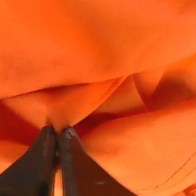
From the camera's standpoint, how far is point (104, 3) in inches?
4.94

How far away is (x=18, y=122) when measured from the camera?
0.163m

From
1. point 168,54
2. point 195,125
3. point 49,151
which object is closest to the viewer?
point 49,151

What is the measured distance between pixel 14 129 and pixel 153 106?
73mm

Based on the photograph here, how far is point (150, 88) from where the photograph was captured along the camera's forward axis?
174 millimetres

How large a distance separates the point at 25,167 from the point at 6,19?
0.239ft

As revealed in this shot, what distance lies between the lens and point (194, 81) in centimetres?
17.5

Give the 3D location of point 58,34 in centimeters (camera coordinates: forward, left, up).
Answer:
(13.9, 1.7, 2.7)

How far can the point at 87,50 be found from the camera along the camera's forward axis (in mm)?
141

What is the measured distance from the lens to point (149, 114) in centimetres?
16.3

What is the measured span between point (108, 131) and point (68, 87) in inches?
1.16

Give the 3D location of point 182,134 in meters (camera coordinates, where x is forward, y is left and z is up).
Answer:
(0.162, -0.040, -0.017)

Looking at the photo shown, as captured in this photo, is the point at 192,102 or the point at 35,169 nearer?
the point at 35,169

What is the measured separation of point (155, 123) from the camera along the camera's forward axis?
16.0 centimetres

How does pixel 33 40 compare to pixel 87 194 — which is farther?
pixel 33 40

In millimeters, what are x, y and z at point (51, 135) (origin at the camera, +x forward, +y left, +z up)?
(129, 18, -15)

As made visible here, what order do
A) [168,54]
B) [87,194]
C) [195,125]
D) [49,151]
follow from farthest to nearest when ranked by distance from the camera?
[195,125]
[168,54]
[49,151]
[87,194]

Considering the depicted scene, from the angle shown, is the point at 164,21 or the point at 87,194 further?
the point at 164,21

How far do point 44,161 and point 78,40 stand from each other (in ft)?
0.195

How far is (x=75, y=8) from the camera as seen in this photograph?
0.429 ft

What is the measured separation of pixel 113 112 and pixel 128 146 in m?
0.020

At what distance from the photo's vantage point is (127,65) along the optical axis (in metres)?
0.142
